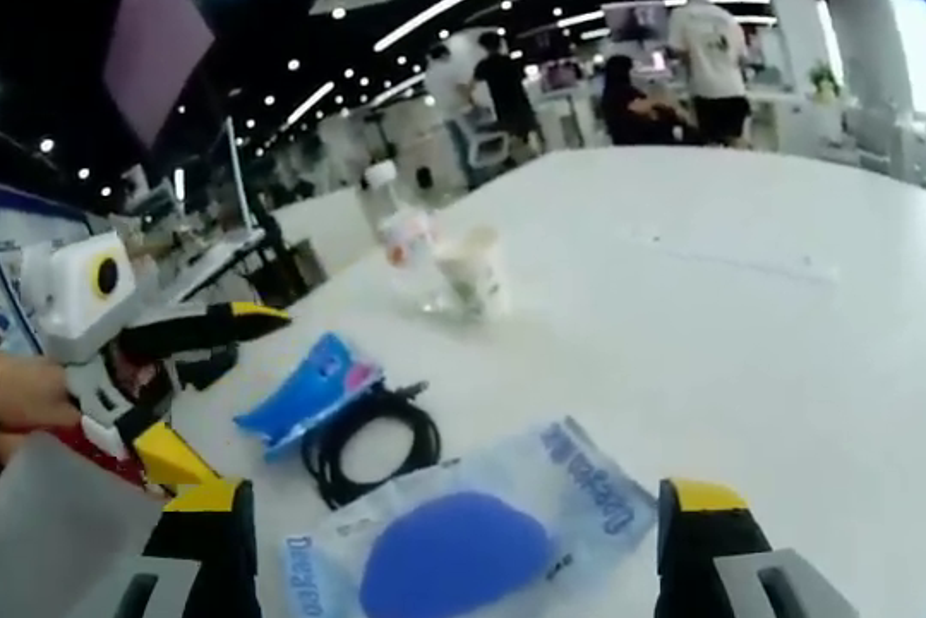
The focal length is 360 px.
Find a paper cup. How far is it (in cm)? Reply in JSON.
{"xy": [470, 263], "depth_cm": 32.7}
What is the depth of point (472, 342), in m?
0.347
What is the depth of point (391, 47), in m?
3.780
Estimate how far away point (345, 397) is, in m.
0.296
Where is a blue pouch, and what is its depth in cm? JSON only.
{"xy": [333, 375], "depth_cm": 32.2}
